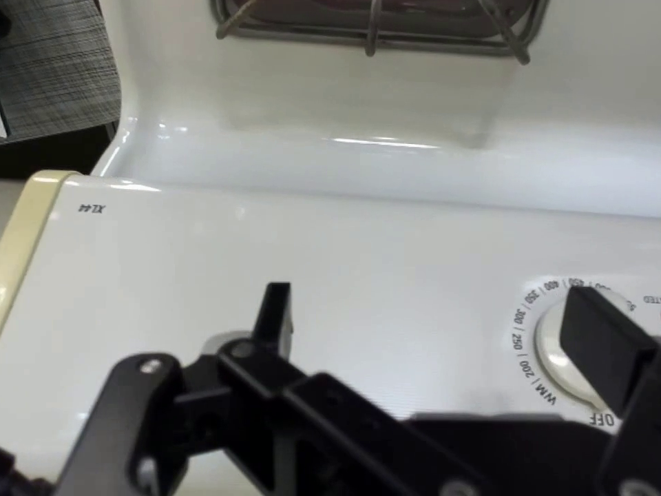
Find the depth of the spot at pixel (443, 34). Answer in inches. 14
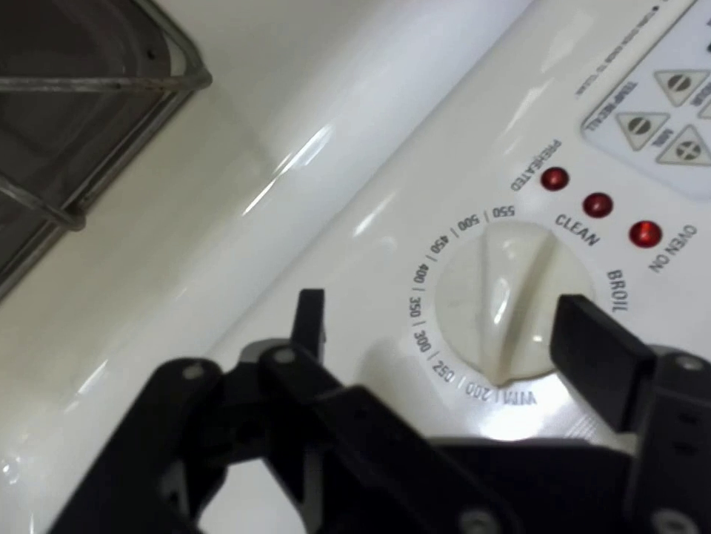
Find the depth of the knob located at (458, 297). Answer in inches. 8
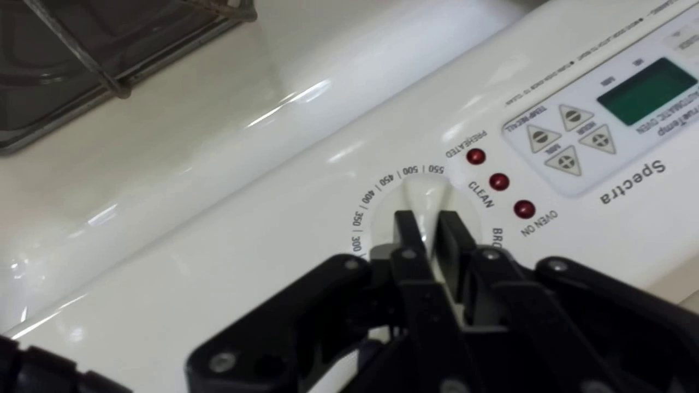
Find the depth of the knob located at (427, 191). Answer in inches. 8
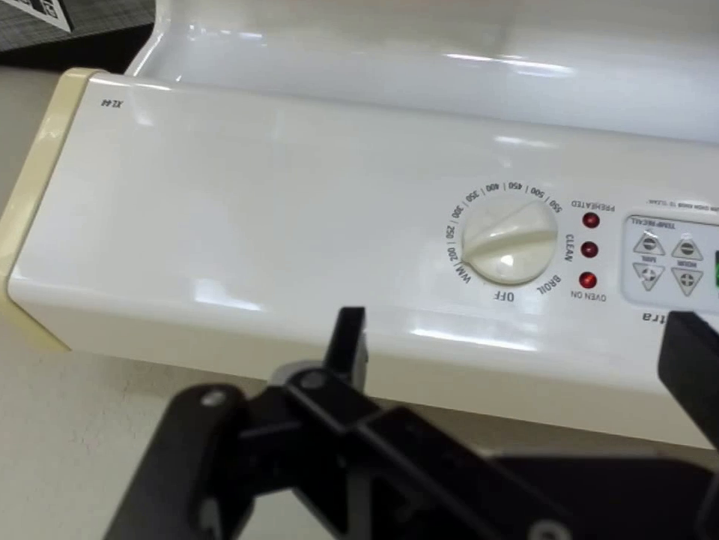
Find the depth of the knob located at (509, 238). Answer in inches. 12
